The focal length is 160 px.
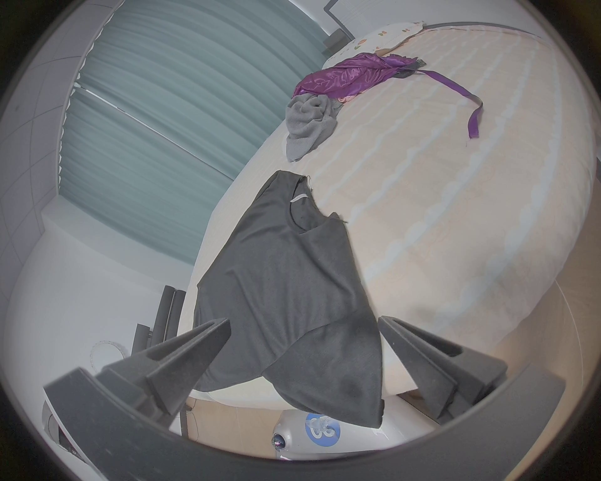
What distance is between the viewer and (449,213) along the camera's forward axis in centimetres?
12.1

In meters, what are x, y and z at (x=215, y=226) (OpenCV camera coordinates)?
(-0.546, -0.091, 0.970)

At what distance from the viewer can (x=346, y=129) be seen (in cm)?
31.8

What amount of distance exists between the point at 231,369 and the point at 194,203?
1934 mm

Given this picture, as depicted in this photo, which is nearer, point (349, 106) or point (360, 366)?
point (360, 366)

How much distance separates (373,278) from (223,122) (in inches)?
67.60

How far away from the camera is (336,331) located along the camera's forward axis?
146 millimetres

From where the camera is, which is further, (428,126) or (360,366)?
(428,126)

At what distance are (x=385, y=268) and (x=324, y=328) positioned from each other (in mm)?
89

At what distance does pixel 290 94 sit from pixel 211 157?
962mm

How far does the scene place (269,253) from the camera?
0.311 meters

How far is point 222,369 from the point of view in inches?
10.30

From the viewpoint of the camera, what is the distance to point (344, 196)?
0.777 feet

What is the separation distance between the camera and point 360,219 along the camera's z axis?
199mm

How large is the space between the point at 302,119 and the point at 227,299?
0.497m

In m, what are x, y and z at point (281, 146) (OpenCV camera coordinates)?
(-0.086, -0.421, 0.664)

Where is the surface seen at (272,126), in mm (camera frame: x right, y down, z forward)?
(-264, -1068, 1318)

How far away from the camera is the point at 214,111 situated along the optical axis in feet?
3.630

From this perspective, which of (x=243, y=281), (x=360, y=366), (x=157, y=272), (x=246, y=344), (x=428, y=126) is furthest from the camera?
(x=157, y=272)

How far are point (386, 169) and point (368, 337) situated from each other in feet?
0.678

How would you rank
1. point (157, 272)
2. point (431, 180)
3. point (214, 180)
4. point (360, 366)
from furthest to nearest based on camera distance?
point (157, 272)
point (214, 180)
point (431, 180)
point (360, 366)

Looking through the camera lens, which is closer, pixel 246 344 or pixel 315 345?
pixel 315 345

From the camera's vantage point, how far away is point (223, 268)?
47.1 cm
